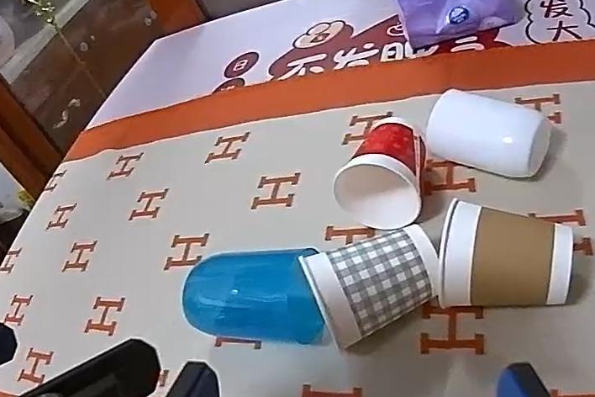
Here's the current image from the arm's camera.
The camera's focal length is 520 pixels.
Imagine someone sliding the red paper cup @ (376, 185) over to the blue plastic cup @ (236, 295). Right or left, in the image?
Left
Which way across the photo must the blue plastic cup @ (236, 295) be dragged so that it reaches the brown paper cup @ (497, 257)? Answer right or left.
Right
In image coordinates, is the grey checked paper cup @ (366, 284) located right or left of the brown paper cup @ (497, 257)?
Left
With respect to the red paper cup @ (376, 185), is the white plastic cup @ (479, 132) on the right or the left as seen in the photo?
Right
Vertically in the image, from the red paper cup @ (376, 185) to the grey checked paper cup @ (366, 284): up or down?
Down
With the gripper fingers opening to 0.05 meters, is the brown paper cup @ (497, 257) too wide to fit between them? Yes or no?
Yes
